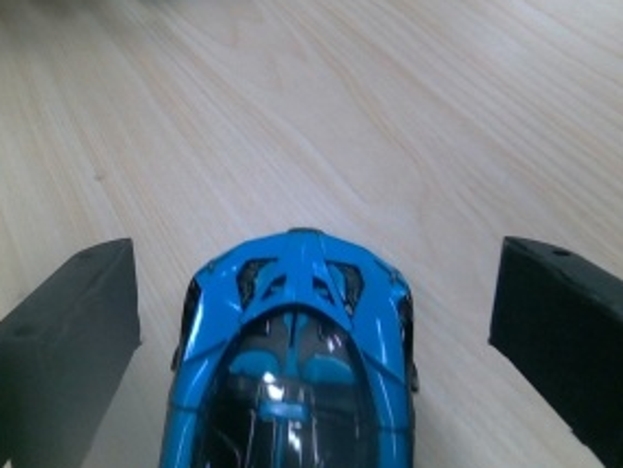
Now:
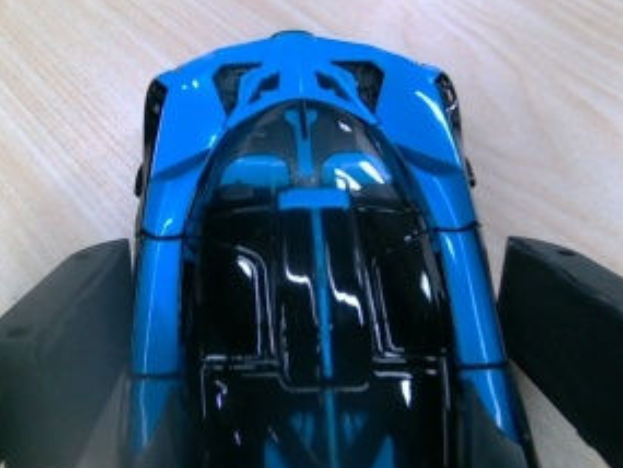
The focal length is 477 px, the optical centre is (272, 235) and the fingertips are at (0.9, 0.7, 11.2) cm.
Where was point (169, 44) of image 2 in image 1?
[236, 195]
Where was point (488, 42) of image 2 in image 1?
[488, 222]
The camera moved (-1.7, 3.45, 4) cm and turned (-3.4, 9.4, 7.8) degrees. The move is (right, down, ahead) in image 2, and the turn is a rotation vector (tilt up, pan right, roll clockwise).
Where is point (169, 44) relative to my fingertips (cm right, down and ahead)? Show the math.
Match in image 1: (236, 195)
Lens distortion: small
With the camera's turn undone = (236, 195) rotated by (3.4, -9.4, -7.8) degrees = (148, 176)
Disparity in y = 176 - 44 = 132 px
Pixels from centre = 176 - 235 = -59 px
Depth = (focal length * move down - pixels from centre * move ahead) / disparity = (477 * 3.45 - (-59) * 4) / 132 = (1645.65 - (-236)) / 132 = 1881.65 / 132 = 14.3 cm
Right of the camera = (x - centre x) * depth / focal length = (169 - 272) * 14.3 / 477 = -3.1 cm
Down from the camera = (y - centre y) * depth / focal length = (44 - 235) * 14.3 / 477 = -5.7 cm
From the fingertips = (right, down, depth) - fingertips = (-3.1, -5.7, 14.3) - (0.9, 0.7, 11.2) = (-4.0, -6.4, 3.1) cm
Between the fingers? no
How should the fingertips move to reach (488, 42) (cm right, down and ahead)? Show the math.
Match in image 1: (488, 222)
Lens distortion: small
With the camera's turn undone = (488, 222) rotated by (3.4, -9.4, -7.8) degrees = (395, 173)
Disparity in y = 173 - 42 = 131 px
Pixels from centre = 173 - 235 = -62 px
Depth = (focal length * move down - pixels from centre * move ahead) / disparity = (477 * 3.45 - (-62) * 4) / 131 = (1645.65 - (-248)) / 131 = 1893.65 / 131 = 14.5 cm
Right of the camera = (x - centre x) * depth / focal length = (488 - 272) * 14.5 / 477 = 6.6 cm
Down from the camera = (y - centre y) * depth / focal length = (42 - 235) * 14.5 / 477 = -5.9 cm
From the fingertips = (right, down, depth) - fingertips = (6.6, -5.9, 14.5) - (0.9, 0.7, 11.2) = (5.7, -6.6, 3.3) cm
Between the fingers? no
